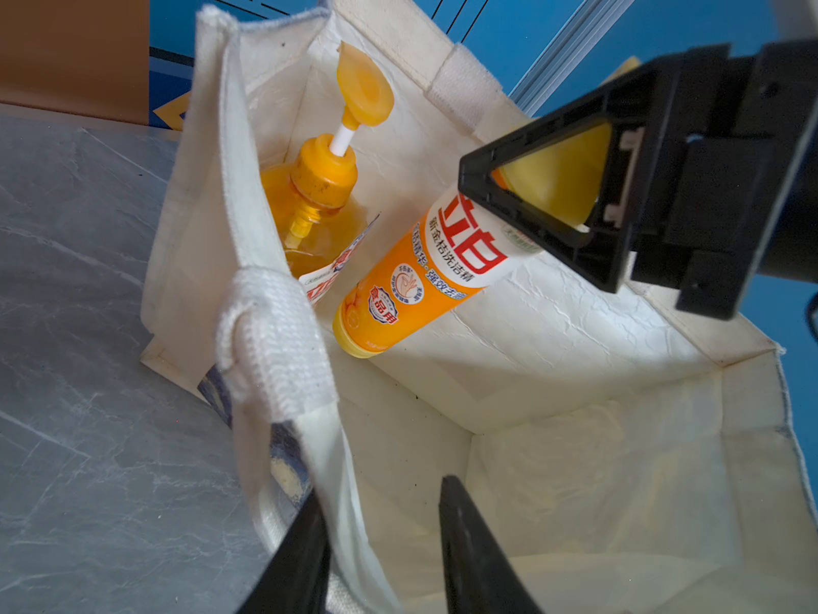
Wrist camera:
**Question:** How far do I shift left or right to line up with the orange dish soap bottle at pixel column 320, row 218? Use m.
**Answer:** 0.042 m to the left.

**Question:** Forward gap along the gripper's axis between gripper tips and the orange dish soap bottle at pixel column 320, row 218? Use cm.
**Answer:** 14.6 cm.

